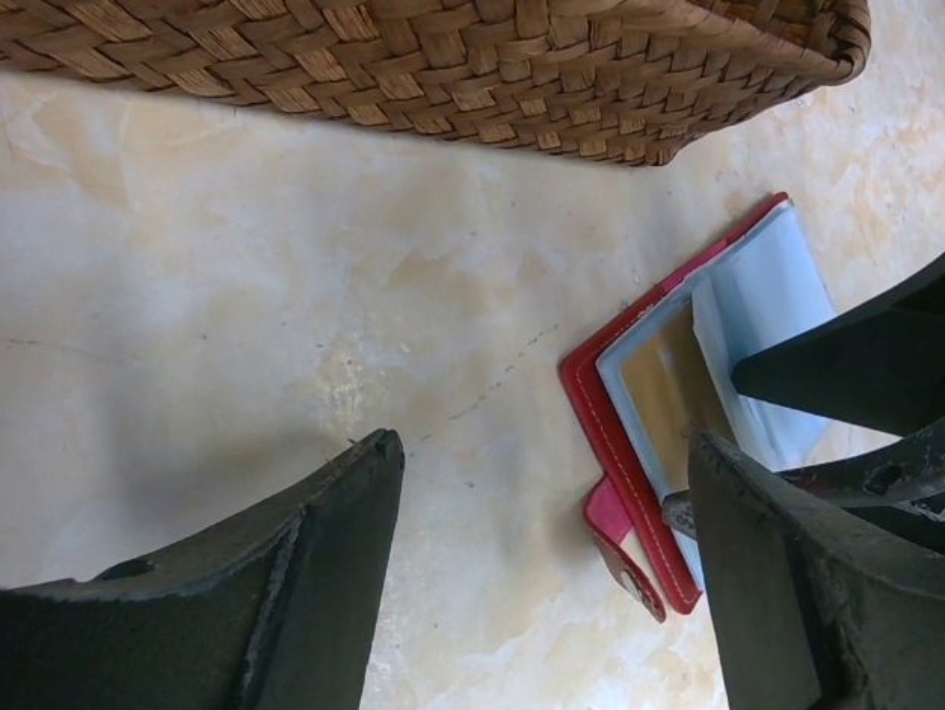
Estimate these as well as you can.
From the tips of the fingers, how far forward along the approach axis is the basket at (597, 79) (centimetres)? Digits only.
=> 6.8
Do we move right or left to line up with the basket?
=> right
